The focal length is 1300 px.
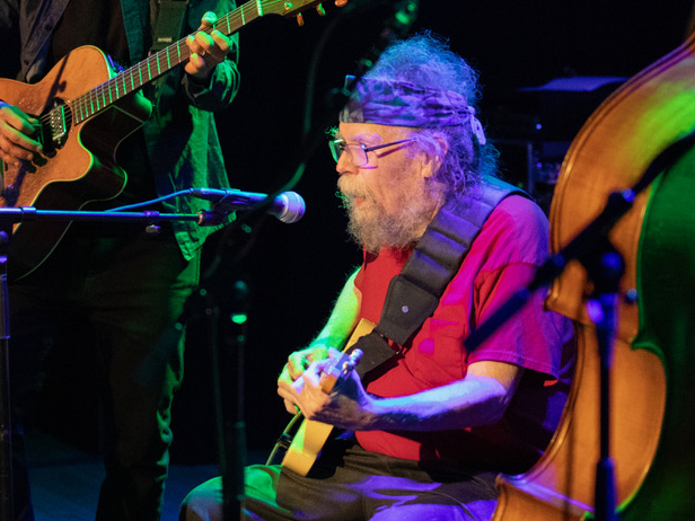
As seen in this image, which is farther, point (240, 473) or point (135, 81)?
point (135, 81)

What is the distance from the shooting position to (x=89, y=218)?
2.96m

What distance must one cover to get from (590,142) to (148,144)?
1.90m

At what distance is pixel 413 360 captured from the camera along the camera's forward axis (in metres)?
2.92

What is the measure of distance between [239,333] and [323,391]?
1.80 ft

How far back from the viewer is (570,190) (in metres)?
2.13

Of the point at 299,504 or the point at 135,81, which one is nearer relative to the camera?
the point at 299,504

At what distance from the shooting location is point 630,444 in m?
2.09

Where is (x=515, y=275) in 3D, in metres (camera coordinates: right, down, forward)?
(0.36, 0.03, 2.82)

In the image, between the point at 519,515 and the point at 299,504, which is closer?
the point at 519,515

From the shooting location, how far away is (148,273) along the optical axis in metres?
3.74

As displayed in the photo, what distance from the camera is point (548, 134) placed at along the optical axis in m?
5.43

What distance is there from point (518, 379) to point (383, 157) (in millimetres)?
632

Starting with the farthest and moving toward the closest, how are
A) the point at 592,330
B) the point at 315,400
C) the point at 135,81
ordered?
the point at 135,81 > the point at 315,400 > the point at 592,330

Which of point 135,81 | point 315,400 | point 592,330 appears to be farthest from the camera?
point 135,81

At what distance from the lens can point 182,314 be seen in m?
3.78

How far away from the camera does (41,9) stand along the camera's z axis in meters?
3.89

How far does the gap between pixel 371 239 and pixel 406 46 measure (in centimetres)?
49

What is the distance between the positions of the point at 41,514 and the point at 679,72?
4.24 meters

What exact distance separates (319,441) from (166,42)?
1.32 m

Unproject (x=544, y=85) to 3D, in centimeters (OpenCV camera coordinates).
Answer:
(87, -77, 570)

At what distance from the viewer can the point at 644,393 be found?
208 centimetres

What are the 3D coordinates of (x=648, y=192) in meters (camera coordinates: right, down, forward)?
(0.47, -0.11, 2.03)
